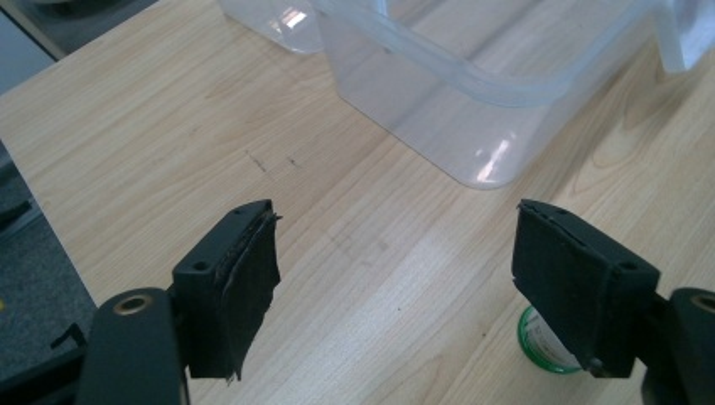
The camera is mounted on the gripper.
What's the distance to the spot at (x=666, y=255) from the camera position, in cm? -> It's about 21.7 cm away.
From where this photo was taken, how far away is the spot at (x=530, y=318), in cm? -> It's about 20.5 cm away.
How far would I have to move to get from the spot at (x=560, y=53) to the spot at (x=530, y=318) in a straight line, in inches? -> Straight line: 8.9 in.
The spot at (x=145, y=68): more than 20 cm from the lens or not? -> Yes
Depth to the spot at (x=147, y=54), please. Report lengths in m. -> Approximately 0.376 m.
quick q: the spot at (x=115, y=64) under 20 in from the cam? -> Yes
